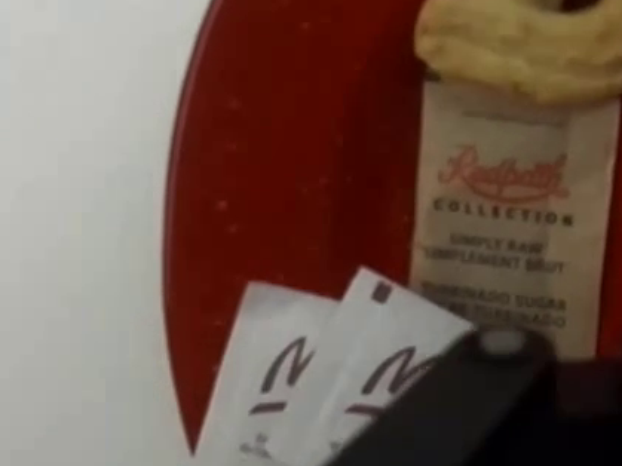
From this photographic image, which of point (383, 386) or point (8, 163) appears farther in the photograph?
point (8, 163)

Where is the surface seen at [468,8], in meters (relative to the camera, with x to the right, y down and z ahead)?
(0.030, -0.044, 0.208)

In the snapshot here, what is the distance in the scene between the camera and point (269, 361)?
233 mm

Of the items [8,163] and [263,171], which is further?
[8,163]

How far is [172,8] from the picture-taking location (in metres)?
0.259

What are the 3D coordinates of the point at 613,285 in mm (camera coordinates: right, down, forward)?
(63, 11, 222)

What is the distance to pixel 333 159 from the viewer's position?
0.229m

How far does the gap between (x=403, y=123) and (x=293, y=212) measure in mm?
29

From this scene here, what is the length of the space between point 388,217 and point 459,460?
13.3 cm

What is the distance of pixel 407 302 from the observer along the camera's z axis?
226mm

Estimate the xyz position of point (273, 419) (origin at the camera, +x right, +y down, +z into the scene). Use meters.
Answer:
(-0.007, 0.038, 0.231)

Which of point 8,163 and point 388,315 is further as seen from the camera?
point 8,163

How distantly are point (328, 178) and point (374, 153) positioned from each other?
0.011 metres

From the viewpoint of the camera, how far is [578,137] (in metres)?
0.218

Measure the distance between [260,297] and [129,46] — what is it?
0.233 ft

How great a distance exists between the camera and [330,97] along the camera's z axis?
22.6 centimetres

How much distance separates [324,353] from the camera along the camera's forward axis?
228mm

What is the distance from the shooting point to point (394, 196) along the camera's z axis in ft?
0.770

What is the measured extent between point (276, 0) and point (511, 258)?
0.234 feet

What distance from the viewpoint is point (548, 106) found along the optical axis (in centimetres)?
21.8
